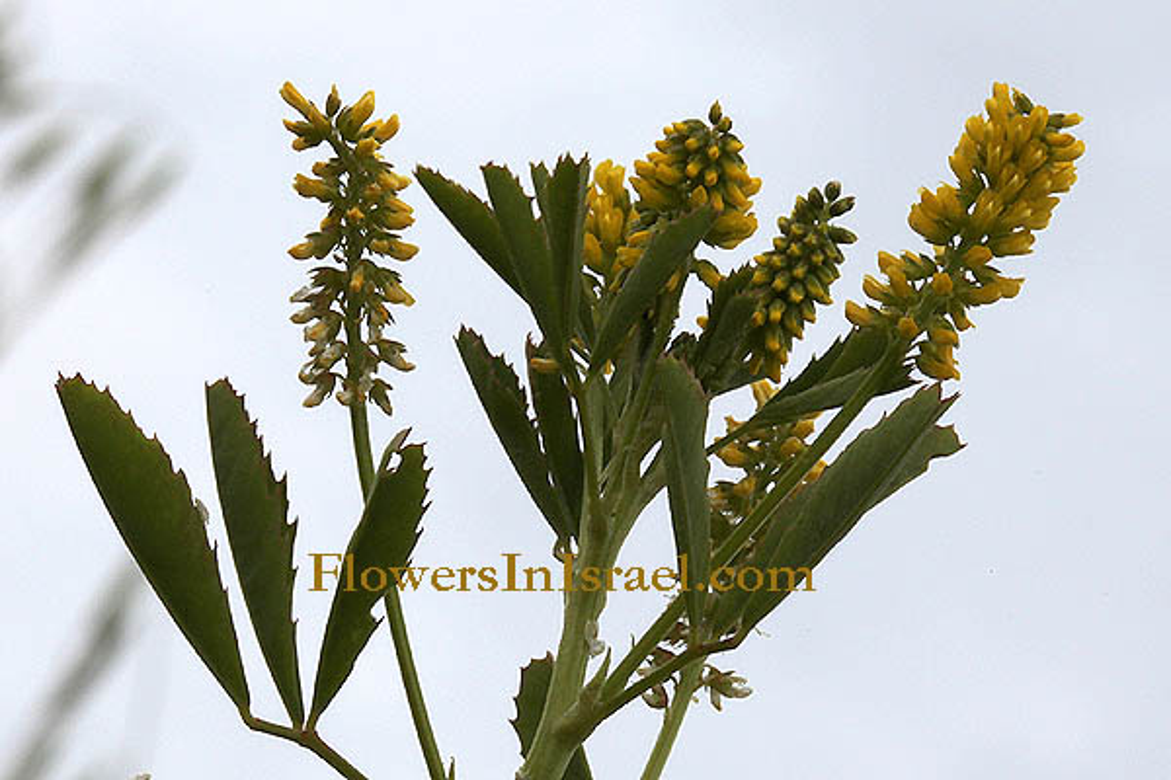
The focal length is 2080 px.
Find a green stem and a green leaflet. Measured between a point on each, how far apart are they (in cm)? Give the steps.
Green stem: at (764, 511), depth: about 14.5 cm
Green leaflet: at (258, 535), depth: about 14.0 cm
Gap in the image plane: about 3.5 cm
Depth gap = 14.5 - 14.0 = 0.5 cm
Total distance = sqrt(gap in the image plane^2 + depth gap^2) = sqrt(3.5^2 + 0.5^2) = 3.5 cm
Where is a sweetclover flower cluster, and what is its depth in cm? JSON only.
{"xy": [352, 248], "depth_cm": 16.4}
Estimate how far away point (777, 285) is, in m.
0.155
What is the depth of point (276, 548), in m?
0.140
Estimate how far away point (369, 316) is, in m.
0.164
